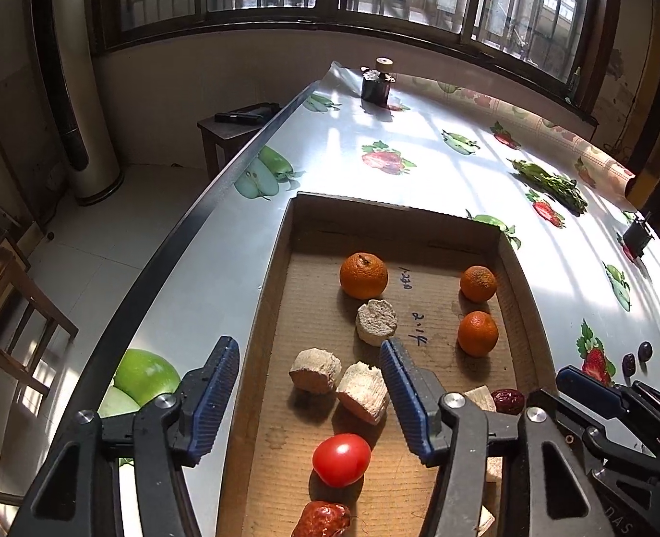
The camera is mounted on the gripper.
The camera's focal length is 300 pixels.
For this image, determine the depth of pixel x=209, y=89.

The depth is 114.1 cm.

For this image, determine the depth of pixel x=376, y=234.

The depth is 25.8 cm.

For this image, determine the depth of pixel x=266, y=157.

The depth is 30.1 cm.

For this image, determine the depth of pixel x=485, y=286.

The depth is 21.5 cm.

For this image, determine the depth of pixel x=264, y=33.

The depth is 92.6 cm.

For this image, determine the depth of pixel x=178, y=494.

The depth is 4.2 cm.

